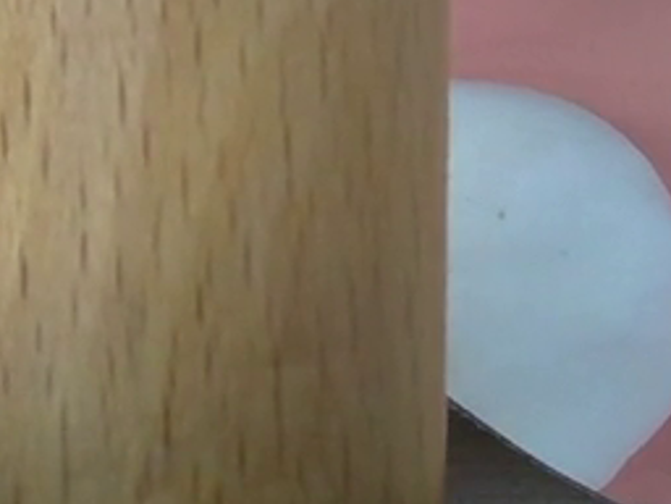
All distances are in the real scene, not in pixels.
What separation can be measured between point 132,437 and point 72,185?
0.046ft

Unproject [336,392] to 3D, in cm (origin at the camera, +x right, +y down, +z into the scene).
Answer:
(0.0, 0.8, 6.5)

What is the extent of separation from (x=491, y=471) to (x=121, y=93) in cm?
4.1

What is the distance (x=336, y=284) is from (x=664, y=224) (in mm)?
131

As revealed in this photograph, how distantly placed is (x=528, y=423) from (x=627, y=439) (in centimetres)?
1.6

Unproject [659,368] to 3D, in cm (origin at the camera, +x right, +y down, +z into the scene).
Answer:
(5.0, 1.8, 18.8)

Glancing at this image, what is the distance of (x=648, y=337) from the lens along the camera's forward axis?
7.34 inches

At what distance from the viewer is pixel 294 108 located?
0.066 meters

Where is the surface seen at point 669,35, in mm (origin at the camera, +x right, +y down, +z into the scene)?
(62, -41, 218)

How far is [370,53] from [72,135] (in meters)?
0.019

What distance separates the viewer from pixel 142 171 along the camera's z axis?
63mm

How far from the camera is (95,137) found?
0.063 meters

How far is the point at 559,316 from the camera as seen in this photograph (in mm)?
190

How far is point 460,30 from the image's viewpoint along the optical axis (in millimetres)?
223

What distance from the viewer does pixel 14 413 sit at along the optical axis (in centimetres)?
6.1

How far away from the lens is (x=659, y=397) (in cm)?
18.9

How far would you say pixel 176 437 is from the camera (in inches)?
2.41
